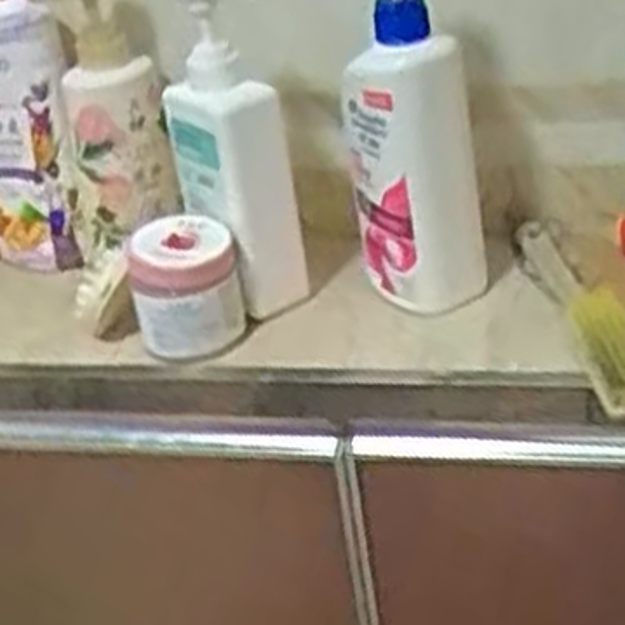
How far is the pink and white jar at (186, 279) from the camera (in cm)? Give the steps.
Edge pixels: (183, 214), (183, 362)
True size ≈ 9.9 cm
Size in pixels = 362 - 214 = 148 px
Focal length ≈ 1310 px
Depth = focal length × true size / size in pixels = 1310 × 9.9 / 148 = 87.6 cm
